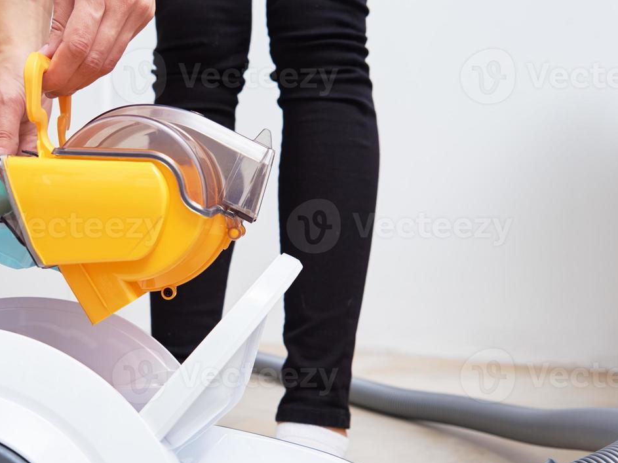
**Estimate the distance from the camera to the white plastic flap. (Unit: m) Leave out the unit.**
0.741

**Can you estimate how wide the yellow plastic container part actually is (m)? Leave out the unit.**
0.191

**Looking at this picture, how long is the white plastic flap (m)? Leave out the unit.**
0.168

